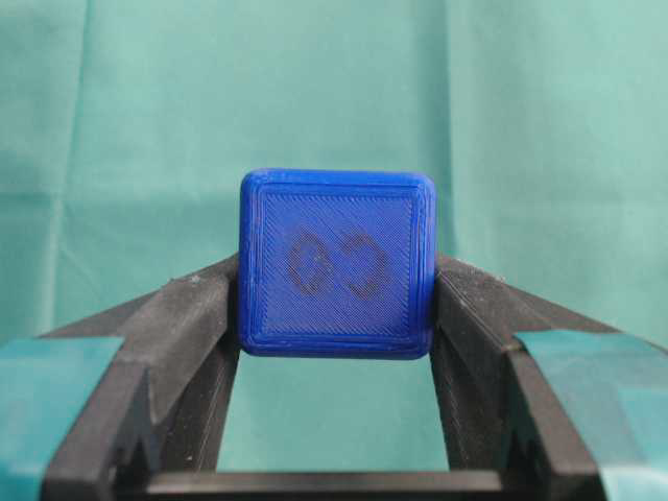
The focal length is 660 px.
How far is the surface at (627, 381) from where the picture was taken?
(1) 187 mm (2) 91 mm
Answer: (2) 91 mm
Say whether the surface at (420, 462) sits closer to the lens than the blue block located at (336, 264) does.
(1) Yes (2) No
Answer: (2) No
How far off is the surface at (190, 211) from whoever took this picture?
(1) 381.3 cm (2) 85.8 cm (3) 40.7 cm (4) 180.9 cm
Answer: (3) 40.7 cm
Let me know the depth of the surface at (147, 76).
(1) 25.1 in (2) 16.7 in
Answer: (2) 16.7 in
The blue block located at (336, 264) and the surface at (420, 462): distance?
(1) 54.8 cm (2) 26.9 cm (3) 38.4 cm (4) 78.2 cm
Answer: (2) 26.9 cm
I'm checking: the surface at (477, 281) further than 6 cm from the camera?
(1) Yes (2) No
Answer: (1) Yes
